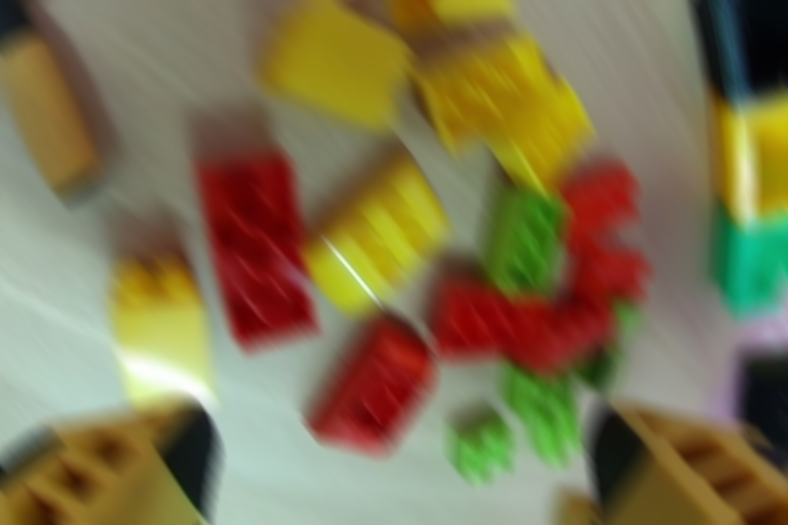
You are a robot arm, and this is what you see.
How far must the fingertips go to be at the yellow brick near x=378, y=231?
9.3cm
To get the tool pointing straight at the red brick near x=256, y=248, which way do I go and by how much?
left by 4.9cm; up by 0.2cm
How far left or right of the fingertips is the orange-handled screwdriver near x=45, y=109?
left by 10.9cm
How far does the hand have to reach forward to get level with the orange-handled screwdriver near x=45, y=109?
5.1cm
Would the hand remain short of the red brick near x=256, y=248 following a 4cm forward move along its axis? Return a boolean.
true
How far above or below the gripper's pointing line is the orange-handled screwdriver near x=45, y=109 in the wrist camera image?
up by 6.1cm
